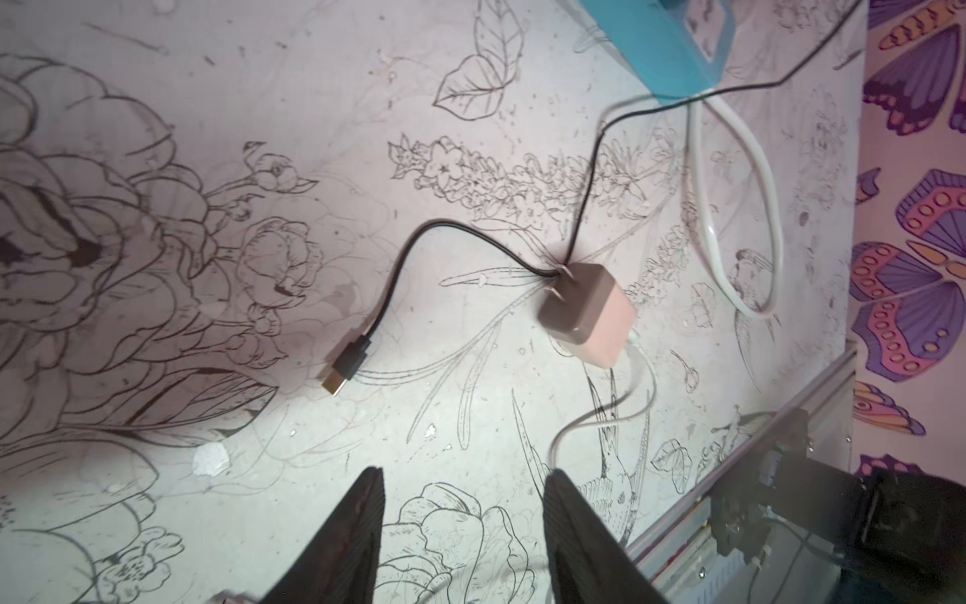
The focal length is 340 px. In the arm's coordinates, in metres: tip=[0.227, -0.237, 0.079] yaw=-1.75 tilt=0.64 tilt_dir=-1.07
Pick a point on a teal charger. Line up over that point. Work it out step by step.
Teal charger: pixel (672, 39)
Spot straight below the gripper: (390, 402)
Offset right in the image ≈ 0.154 m
Offset up in the image ≈ 0.175 m
Image right, in the arm's axes = (cos(yaw), sin(yaw)) = (cos(-1.75), sin(-1.75)) = (-0.178, -0.984)
Image up, in the arm's axes = (-sin(yaw), cos(yaw)) = (0.984, -0.178)
Move = offset right × image right + offset up × image up = 0.154 × (-0.178, -0.984) + 0.175 × (0.984, -0.178) = (0.145, -0.183) m
Target = tip + move = (0.227, -0.237) + (0.145, -0.183) = (0.372, -0.420) m
Length of the move = √(0.145² + (-0.183)²) = 0.233 m
Lined up before moving (within 0.02 m)? 0.233 ≥ 0.02, so no
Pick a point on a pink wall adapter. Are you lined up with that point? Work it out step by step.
Pink wall adapter: pixel (588, 315)
Spot straight below the gripper: (390, 402)
Offset right in the image ≈ 0.098 m
Offset up in the image ≈ 0.034 m
Image right, in the arm's axes = (cos(yaw), sin(yaw)) = (cos(-1.75), sin(-1.75)) = (-0.178, -0.984)
Image up, in the arm's axes = (-sin(yaw), cos(yaw)) = (0.984, -0.178)
Move = offset right × image right + offset up × image up = 0.098 × (-0.178, -0.984) + 0.034 × (0.984, -0.178) = (0.016, -0.102) m
Target = tip + move = (0.227, -0.237) + (0.016, -0.102) = (0.243, -0.339) m
Length of the move = √(0.016² + (-0.102)²) = 0.103 m
Lined up (within 0.02 m)? 0.103 ≥ 0.02, so no
